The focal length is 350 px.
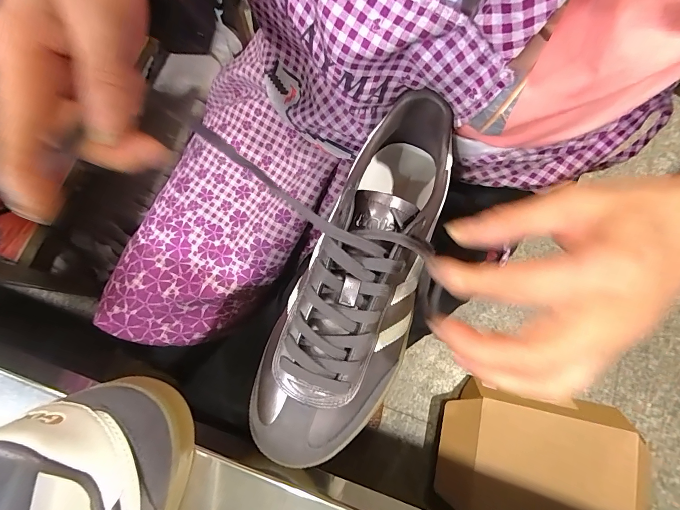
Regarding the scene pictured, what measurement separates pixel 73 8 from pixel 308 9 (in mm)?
121

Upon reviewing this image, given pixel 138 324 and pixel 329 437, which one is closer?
pixel 329 437

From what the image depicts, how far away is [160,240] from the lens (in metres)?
0.386

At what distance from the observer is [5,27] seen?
0.147m

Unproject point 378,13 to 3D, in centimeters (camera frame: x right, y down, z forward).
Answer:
(2.2, -13.5, 19.7)

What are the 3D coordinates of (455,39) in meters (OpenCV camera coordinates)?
(0.064, -0.118, 0.192)

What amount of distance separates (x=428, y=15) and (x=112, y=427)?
10.19 inches

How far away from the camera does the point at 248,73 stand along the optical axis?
14.64 inches

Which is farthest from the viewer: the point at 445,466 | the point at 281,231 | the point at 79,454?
the point at 445,466

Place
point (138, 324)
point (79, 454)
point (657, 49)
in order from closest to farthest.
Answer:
point (79, 454)
point (657, 49)
point (138, 324)

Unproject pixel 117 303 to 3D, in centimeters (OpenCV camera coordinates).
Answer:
(-24.3, 5.3, 38.3)

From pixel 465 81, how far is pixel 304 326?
0.174m

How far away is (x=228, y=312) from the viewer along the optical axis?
410 millimetres

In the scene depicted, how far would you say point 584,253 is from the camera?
14.6 centimetres

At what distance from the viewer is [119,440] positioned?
16.2cm

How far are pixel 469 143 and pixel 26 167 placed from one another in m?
0.259

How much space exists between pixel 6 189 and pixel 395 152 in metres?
0.256

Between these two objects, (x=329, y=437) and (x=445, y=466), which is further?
(x=445, y=466)

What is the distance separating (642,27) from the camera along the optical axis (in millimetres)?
161

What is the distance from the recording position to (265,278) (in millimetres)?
380

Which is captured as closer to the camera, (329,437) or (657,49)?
(657,49)

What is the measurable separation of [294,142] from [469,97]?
0.193 metres

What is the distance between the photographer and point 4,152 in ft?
0.469
